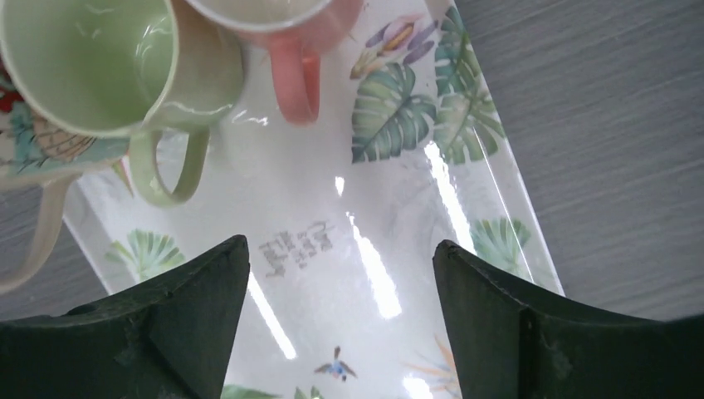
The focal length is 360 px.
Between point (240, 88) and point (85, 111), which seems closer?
point (85, 111)

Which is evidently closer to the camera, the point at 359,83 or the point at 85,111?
the point at 85,111

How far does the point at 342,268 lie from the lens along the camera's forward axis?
26.5 centimetres

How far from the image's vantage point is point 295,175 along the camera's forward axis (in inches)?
9.93

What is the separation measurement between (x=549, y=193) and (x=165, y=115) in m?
0.240

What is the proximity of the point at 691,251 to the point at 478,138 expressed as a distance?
168 millimetres

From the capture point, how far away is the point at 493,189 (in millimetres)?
243

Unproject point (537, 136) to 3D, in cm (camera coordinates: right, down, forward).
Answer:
(12.6, -4.5, 23.8)

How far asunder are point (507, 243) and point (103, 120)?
0.259 meters

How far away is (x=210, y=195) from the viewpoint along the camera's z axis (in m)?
0.261

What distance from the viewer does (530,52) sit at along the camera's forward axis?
22.7 centimetres

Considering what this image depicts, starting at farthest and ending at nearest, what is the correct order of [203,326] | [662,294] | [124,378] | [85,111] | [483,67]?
[662,294] → [483,67] → [85,111] → [203,326] → [124,378]

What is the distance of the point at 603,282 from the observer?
255mm

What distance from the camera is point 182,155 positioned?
0.257 m

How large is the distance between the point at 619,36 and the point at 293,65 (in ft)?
0.684

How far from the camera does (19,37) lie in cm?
16.6

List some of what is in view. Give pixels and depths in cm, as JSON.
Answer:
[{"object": "leafy tray", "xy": [391, 207], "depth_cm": 25.1}, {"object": "pink mug", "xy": [295, 83], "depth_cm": 15.5}, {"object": "green mug", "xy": [90, 66], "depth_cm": 20.0}]

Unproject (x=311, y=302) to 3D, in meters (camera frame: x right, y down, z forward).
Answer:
(-0.027, 0.075, 0.273)
